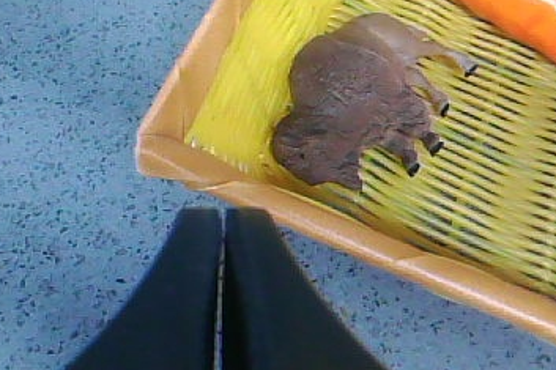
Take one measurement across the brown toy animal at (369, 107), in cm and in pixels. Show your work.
Actual span ≈ 5.9 cm
Edges: (290, 73), (440, 139)
Span in the image = sqrt((440 - 290)^2 + (139 - 73)^2) = 164 px
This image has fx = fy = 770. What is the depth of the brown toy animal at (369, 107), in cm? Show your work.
Depth = focal length * actual span / span in the image = 770 * 5.9 / 164 = 27.7 cm
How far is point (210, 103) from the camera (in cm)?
24.8
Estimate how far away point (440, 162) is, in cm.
30.2
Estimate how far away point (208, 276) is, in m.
0.087
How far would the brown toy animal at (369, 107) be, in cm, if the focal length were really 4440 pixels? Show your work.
Depth = focal length * actual span / span in the image = 4440 * 5.9 / 164 = 159.7 cm
